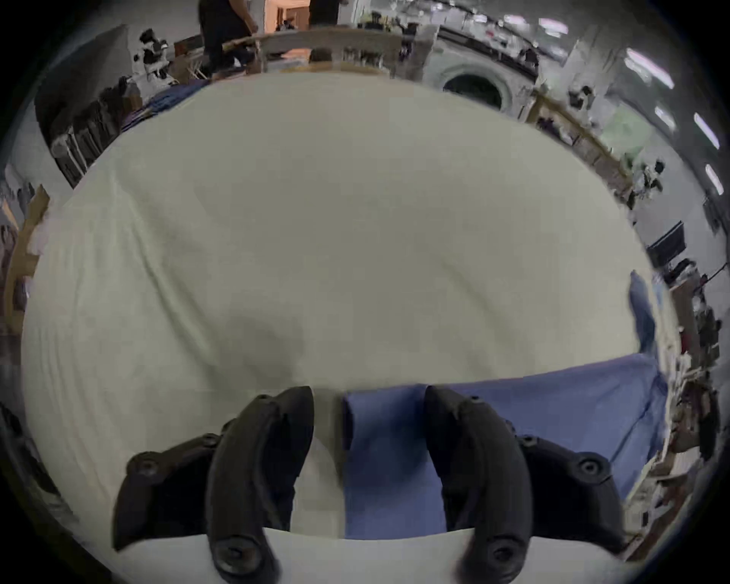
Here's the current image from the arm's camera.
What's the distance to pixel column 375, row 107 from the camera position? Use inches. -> 10.6
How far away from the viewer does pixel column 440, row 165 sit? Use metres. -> 0.230
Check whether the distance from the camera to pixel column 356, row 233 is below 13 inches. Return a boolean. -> true
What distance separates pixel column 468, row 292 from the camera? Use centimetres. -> 20.0
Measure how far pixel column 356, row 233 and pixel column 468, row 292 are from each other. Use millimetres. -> 123
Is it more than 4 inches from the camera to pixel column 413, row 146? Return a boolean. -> true
